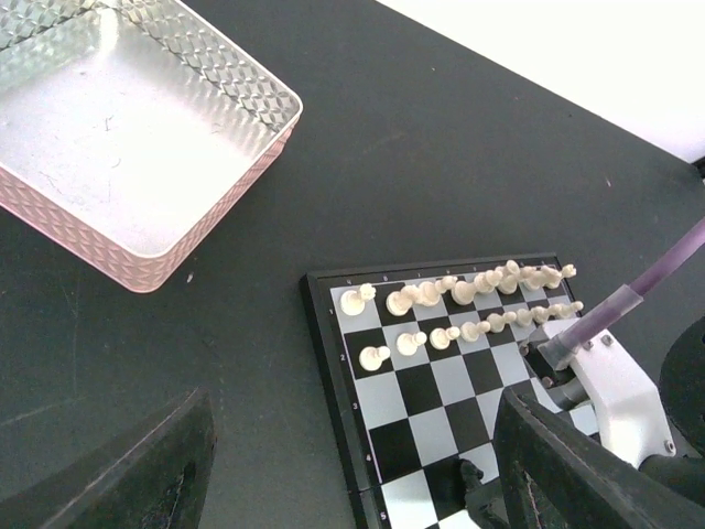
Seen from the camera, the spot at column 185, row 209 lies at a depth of 29.0 centimeters.
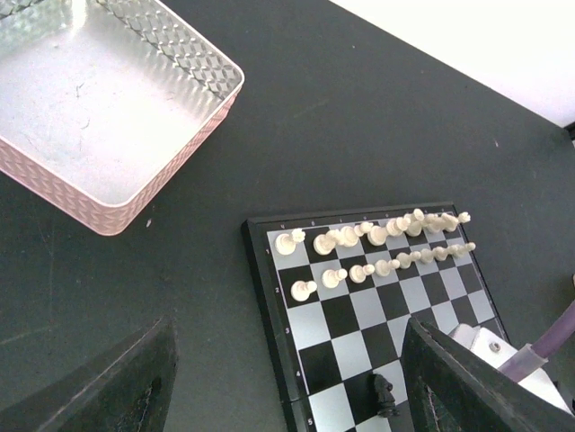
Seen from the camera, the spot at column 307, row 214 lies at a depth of 32.1 centimeters.
